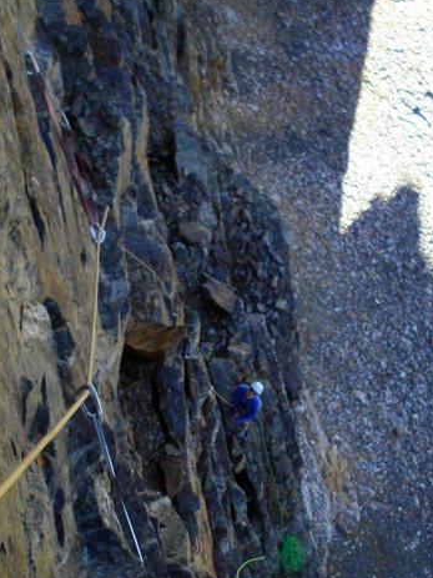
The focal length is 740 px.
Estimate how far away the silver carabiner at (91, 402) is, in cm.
427.3
